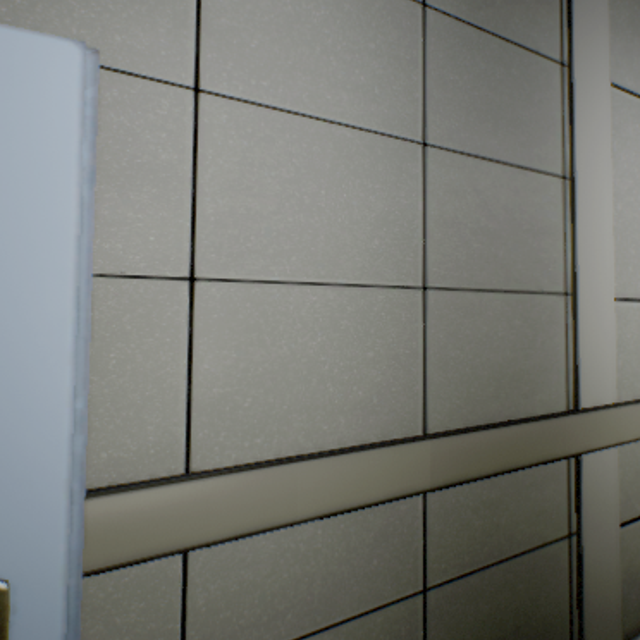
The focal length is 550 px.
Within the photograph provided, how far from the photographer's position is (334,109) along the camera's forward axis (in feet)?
5.29

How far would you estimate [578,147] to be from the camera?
231 cm

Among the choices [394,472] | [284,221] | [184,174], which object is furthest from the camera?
[394,472]

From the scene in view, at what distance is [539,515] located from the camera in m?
2.21

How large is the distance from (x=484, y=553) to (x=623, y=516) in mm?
956

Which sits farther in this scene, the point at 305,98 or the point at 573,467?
the point at 573,467

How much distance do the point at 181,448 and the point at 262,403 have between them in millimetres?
242

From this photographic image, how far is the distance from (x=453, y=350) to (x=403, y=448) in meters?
0.40

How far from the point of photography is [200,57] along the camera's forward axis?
137 cm

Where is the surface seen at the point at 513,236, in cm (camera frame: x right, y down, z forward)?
(74, -33, 210)

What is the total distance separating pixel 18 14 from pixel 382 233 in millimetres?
1112

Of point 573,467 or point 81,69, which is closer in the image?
point 81,69

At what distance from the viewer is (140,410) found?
1315mm

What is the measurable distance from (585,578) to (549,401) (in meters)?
0.75

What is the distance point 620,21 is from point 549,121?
33.4 inches

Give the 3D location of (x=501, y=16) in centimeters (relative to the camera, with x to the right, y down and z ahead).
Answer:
(70, -118, 205)

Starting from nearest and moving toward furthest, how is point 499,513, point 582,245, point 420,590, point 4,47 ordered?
point 4,47, point 420,590, point 499,513, point 582,245

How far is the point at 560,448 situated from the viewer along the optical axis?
221cm

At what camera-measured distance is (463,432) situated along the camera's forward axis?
1893 millimetres

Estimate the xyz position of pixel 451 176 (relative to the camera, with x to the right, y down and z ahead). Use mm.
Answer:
(460, -509, 1905)

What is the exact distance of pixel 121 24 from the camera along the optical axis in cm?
125

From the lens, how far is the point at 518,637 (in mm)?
2144

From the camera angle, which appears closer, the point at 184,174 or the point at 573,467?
the point at 184,174
